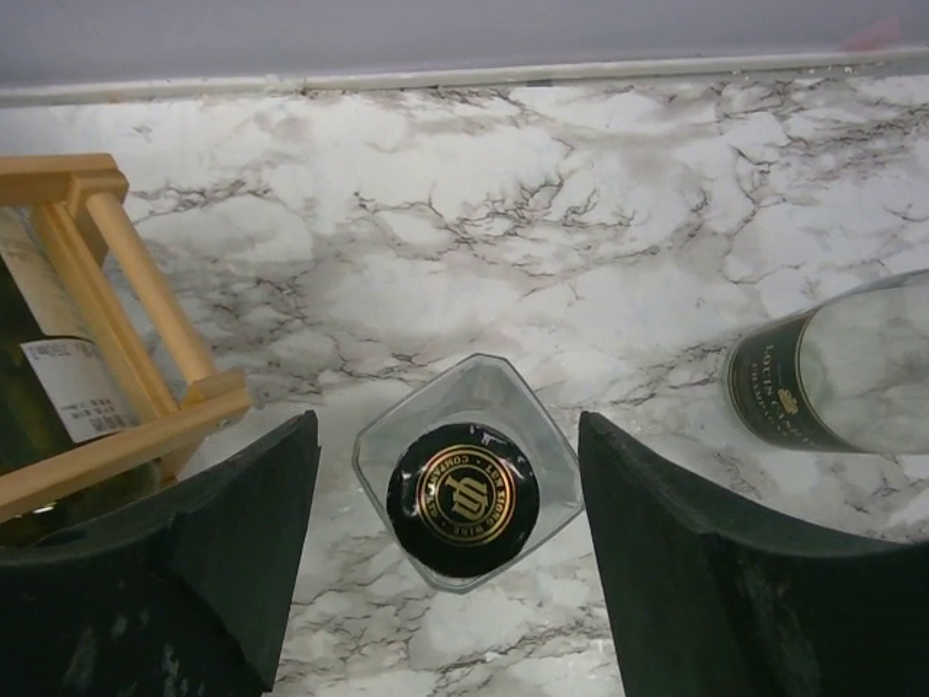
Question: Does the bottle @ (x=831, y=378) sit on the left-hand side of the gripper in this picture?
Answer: no

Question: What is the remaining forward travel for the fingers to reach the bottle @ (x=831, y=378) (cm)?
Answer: 7.8 centimetres or so.

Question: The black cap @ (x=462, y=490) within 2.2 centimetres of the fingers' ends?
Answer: no

